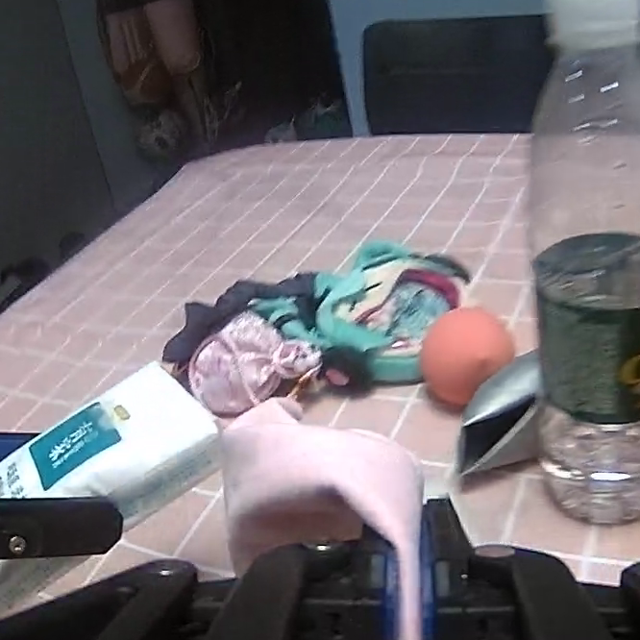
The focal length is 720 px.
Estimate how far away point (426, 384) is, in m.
0.394
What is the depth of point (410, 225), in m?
0.606
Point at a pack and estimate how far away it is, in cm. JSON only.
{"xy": [107, 441], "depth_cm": 21.6}
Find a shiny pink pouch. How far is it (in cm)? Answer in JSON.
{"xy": [246, 359], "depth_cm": 40.8}
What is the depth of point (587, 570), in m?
0.291
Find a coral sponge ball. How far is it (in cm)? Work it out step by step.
Position in the image: (467, 355)
Edges: (426, 390), (497, 316)
Apparent size = √((497 − 426)² + (390 − 316)²) = 103 px
Real size ≈ 5.5 cm
Distance from the camera = focal length × real size ÷ apparent size = 720 × 5.5 ÷ 103 = 38.4 cm
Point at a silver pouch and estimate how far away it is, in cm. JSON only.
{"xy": [501, 422], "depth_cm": 33.5}
